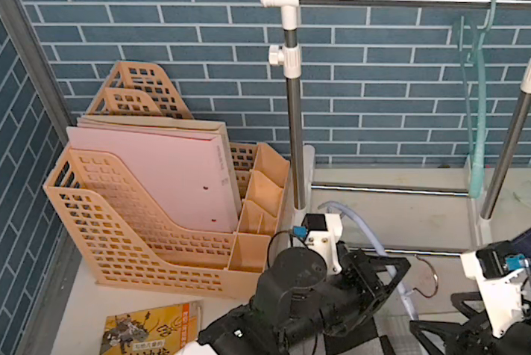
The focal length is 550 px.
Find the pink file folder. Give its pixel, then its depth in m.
(189, 180), 0.923 m
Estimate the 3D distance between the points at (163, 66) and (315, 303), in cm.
67.1
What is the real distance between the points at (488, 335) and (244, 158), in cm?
75.9
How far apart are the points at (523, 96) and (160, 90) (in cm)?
66.6
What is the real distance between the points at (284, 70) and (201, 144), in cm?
17.1
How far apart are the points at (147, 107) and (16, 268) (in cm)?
37.8
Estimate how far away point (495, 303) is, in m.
0.56
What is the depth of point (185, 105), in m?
1.10
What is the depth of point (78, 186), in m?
0.92
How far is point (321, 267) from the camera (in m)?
0.57
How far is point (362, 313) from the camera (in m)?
0.66
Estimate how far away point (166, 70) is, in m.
1.05
